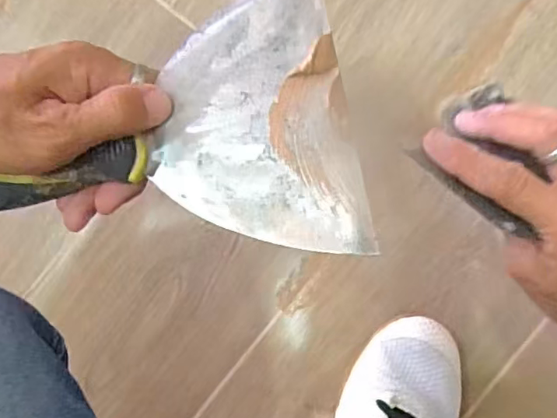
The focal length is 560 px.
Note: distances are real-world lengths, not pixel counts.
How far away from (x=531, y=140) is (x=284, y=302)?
29.9 centimetres

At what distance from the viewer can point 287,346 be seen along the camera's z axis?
1.766 ft

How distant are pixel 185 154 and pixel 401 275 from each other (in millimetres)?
318

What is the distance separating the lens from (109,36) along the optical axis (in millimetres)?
548

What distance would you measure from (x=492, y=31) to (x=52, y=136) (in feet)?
1.493

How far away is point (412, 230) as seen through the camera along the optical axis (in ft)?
1.750

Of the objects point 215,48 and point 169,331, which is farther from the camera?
point 169,331

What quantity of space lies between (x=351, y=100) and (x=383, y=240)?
13.7cm

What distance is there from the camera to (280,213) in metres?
0.262

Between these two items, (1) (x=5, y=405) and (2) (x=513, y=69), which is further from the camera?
(2) (x=513, y=69)

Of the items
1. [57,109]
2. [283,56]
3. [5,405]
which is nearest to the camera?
[5,405]

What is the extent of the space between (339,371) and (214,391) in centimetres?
12.4

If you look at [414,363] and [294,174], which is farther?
[414,363]

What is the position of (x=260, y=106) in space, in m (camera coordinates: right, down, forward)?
(-0.009, -0.049, 0.271)

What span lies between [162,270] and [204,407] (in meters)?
0.141

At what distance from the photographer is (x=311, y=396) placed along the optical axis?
536mm

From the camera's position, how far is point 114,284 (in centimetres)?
53.8

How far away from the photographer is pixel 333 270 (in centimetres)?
53.6

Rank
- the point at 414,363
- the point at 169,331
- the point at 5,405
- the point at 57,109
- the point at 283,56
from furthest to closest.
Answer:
the point at 169,331 → the point at 414,363 → the point at 283,56 → the point at 57,109 → the point at 5,405

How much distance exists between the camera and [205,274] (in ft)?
1.762

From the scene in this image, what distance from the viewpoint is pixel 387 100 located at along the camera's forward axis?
0.550 metres

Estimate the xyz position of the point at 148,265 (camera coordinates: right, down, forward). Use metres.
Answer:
(-0.128, 0.055, 0.540)

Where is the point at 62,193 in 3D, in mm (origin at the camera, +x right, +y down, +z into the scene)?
(-108, -8, 275)
